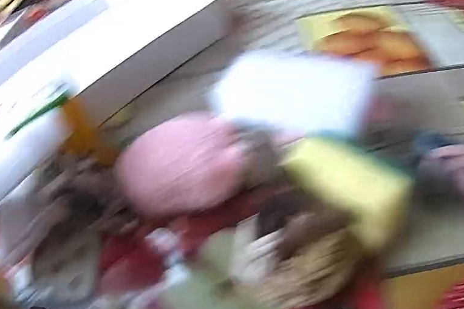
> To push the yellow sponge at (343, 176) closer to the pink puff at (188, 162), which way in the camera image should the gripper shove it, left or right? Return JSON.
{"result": "left"}
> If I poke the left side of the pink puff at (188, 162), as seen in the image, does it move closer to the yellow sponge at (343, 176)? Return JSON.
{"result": "yes"}
